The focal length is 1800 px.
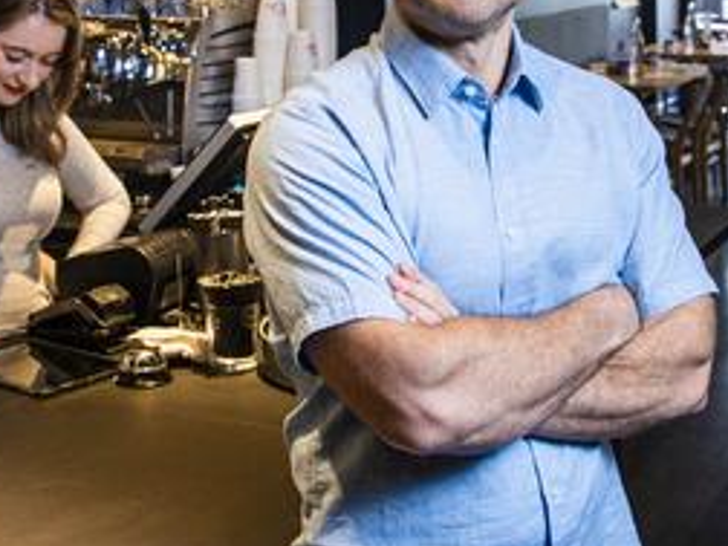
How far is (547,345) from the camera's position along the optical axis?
1.88 meters

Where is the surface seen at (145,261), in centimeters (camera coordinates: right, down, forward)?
(-40, -2, 326)

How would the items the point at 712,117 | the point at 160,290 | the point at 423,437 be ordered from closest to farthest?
the point at 423,437 < the point at 160,290 < the point at 712,117

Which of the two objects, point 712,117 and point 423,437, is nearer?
point 423,437

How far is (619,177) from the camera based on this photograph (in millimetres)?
2042

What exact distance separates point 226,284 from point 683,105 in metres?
9.05

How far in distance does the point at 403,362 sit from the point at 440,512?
0.58 ft

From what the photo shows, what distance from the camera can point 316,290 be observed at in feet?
6.09

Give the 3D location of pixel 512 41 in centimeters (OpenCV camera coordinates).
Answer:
(17, -26, 202)

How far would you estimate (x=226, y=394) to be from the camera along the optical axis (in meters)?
2.86

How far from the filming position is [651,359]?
6.63ft

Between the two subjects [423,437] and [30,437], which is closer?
[423,437]

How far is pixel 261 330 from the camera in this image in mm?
2962

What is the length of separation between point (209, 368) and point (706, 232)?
136 centimetres

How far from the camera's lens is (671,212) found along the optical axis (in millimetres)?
2133

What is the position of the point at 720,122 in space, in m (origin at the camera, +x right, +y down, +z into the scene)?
(2.31, -0.97, 11.62)

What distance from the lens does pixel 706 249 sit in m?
3.63

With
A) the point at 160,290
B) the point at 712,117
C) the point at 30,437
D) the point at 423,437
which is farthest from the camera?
the point at 712,117

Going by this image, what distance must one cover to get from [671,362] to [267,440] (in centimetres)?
75

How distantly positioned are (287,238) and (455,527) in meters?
0.35

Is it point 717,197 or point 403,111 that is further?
point 717,197

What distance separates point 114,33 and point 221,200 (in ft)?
4.99

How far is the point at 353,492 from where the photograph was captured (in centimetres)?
190
